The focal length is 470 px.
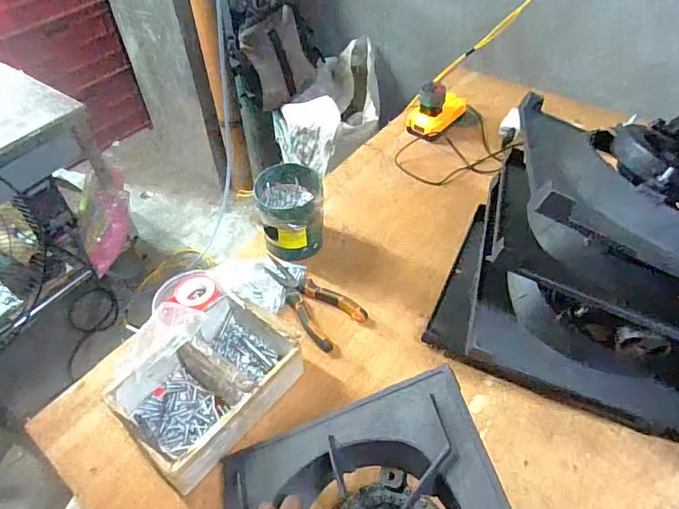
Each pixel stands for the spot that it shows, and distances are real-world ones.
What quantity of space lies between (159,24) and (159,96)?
0.36 meters

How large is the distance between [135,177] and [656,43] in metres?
2.01

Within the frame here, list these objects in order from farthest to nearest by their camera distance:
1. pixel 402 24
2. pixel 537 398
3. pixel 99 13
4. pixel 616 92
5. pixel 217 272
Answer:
pixel 99 13
pixel 402 24
pixel 616 92
pixel 217 272
pixel 537 398

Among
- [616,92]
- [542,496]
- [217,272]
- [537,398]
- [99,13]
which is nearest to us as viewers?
[542,496]

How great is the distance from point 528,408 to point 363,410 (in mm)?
251

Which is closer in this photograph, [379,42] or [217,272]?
[217,272]

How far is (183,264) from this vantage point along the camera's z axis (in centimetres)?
189.7

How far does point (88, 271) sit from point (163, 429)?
120.8cm

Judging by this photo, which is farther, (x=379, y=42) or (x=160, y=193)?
(x=160, y=193)

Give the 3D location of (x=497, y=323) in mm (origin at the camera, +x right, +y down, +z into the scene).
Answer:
(199, 88, 617)

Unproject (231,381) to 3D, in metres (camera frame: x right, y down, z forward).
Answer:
(-0.134, 0.155, 0.567)

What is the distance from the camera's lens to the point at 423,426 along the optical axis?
1.577 feet

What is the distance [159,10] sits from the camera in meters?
1.60

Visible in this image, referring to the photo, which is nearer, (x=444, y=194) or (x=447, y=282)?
(x=447, y=282)

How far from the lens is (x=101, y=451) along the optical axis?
1.970 ft

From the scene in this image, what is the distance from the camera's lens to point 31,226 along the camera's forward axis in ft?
5.03

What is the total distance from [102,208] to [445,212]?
1.17 m

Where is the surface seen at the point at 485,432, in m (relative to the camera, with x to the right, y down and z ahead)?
(0.184, 0.227, 0.619)

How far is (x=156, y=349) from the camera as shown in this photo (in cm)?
57.6

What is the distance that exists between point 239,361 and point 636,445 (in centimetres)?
51.5

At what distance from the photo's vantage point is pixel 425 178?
94.5 centimetres

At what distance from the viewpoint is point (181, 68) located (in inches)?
68.19

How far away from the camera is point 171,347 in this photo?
586 mm
